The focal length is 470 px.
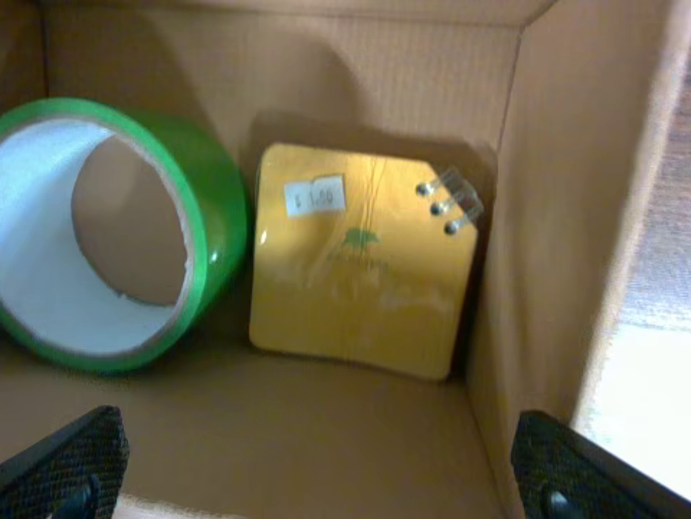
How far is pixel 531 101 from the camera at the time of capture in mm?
144

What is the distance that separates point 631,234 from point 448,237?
0.088m

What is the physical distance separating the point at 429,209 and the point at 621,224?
8.8cm

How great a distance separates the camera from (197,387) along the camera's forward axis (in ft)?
0.514

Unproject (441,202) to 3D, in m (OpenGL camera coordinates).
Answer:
(0.034, 0.020, -0.167)

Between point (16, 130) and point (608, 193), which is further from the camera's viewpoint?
point (16, 130)

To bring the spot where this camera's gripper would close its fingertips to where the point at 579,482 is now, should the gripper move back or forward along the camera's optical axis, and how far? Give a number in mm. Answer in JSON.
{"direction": "back", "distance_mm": 21}

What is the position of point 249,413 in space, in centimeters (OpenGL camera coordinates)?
(-3.0, -4.8, -14.6)

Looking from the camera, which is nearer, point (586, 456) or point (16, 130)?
point (586, 456)

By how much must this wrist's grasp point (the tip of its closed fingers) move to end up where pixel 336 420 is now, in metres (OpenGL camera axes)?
(0.002, -0.016, -0.054)

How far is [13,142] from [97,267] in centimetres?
7.4

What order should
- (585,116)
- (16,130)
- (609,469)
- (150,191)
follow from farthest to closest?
(150,191)
(16,130)
(585,116)
(609,469)

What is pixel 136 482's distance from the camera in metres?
0.113

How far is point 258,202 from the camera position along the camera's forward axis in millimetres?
173

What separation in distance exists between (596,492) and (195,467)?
93mm

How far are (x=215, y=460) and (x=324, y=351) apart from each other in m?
0.072

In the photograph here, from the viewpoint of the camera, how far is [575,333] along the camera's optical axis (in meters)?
0.095

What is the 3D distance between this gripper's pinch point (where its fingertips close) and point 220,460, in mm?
45

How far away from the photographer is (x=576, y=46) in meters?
0.112

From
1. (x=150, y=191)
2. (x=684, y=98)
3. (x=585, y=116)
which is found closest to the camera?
(x=585, y=116)

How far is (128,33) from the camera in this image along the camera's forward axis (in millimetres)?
177

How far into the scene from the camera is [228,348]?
0.613 ft

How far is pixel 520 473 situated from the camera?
0.094 m

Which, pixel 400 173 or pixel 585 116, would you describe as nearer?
pixel 585 116

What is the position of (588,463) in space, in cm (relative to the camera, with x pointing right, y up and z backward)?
(3.7, -3.1, -7.2)

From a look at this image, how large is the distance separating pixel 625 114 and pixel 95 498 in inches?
4.60

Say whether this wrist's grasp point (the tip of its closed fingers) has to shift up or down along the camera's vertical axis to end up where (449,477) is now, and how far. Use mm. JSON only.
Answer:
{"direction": "down", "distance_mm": 25}
